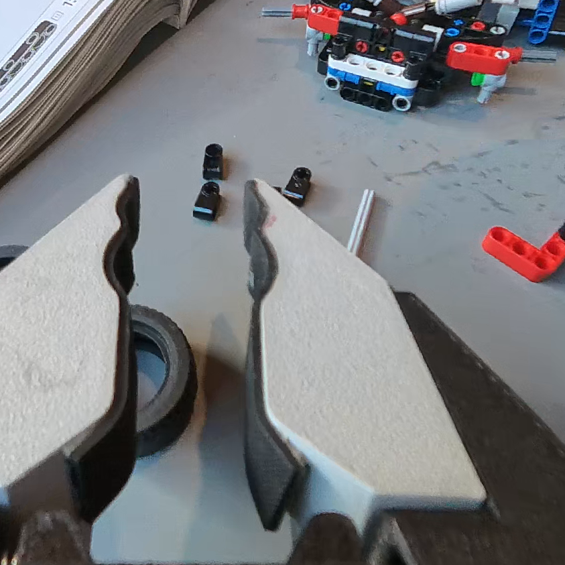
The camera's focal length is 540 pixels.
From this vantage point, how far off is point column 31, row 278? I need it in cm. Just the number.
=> 9.0
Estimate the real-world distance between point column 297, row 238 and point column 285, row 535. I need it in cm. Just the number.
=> 9.5
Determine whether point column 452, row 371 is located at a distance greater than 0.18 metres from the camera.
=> no
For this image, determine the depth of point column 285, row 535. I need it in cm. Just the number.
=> 16.1
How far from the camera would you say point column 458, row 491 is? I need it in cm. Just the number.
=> 7.1
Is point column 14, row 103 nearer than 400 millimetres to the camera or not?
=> yes
